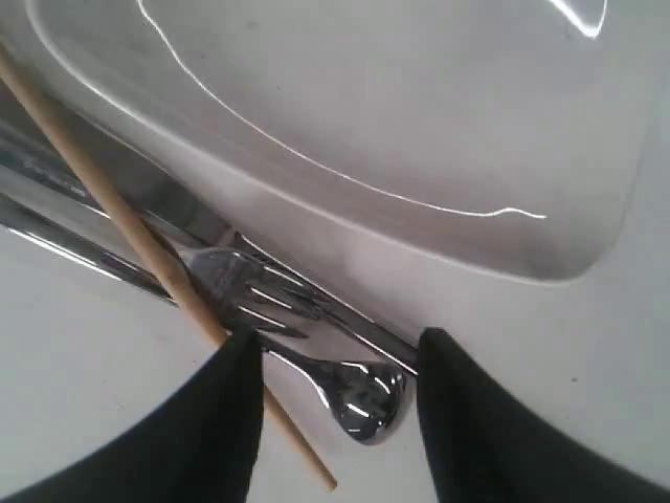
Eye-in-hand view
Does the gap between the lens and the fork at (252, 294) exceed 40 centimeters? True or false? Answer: False.
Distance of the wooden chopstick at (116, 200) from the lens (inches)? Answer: Approx. 6.8 inches.
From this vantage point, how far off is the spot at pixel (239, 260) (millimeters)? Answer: Approx. 185 millimeters.
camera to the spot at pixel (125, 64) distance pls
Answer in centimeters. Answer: Approx. 18.7 centimeters.
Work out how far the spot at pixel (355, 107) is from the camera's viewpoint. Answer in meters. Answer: Approx. 0.207 meters.
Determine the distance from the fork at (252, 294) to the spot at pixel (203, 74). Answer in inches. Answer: Approx. 3.3 inches.
